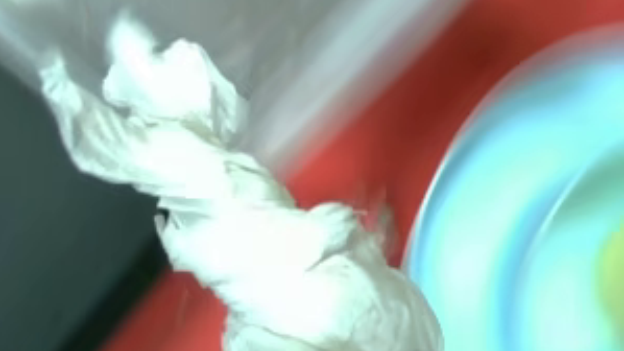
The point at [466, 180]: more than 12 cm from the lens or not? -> yes
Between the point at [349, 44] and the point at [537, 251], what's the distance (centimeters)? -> 10.5
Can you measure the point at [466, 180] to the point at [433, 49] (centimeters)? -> 5.1
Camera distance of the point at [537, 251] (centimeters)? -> 25.4
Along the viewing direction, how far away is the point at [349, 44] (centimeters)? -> 24.5
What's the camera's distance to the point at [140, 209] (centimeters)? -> 23.5
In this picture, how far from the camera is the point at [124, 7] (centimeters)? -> 23.2
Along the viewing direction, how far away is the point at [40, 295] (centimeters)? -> 23.1
